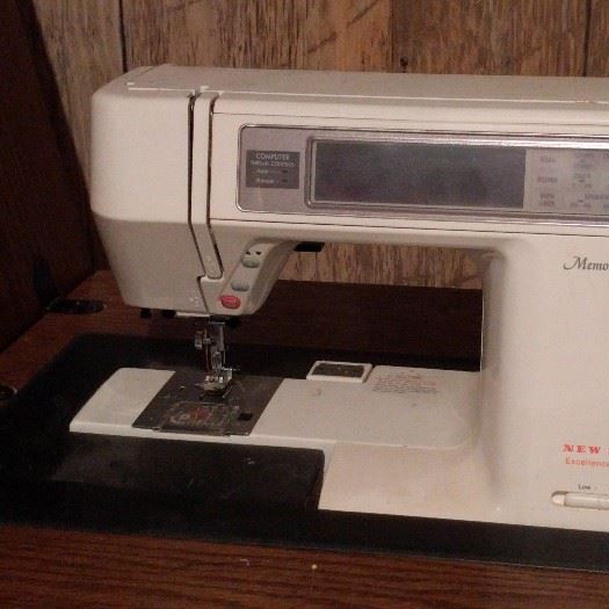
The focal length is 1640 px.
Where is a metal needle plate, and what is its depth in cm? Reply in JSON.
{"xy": [208, 406], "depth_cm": 104.1}
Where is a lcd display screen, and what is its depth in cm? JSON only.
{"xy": [418, 174], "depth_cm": 90.5}
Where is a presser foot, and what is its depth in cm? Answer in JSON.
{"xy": [215, 359], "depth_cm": 103.3}
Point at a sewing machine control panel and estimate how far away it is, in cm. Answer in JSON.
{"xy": [447, 174], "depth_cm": 90.2}
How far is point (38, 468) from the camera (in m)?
0.994
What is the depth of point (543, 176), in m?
0.893
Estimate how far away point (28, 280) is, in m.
1.230
